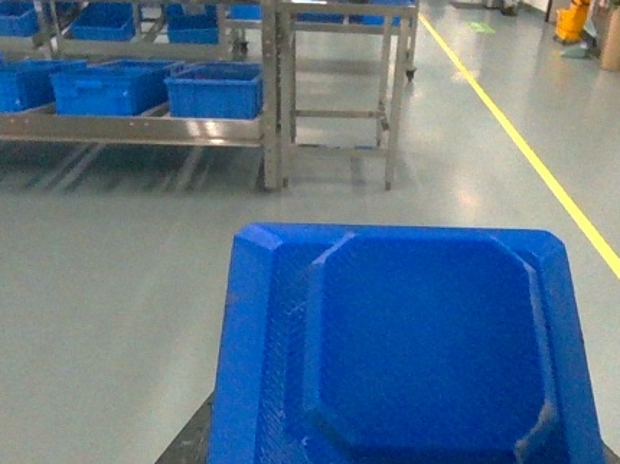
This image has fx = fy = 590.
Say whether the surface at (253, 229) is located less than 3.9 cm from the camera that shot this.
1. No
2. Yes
1

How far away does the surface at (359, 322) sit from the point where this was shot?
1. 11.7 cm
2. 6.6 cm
2

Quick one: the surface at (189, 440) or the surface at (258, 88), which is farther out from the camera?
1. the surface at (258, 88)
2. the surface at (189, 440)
1

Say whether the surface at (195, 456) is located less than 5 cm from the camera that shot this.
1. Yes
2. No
2

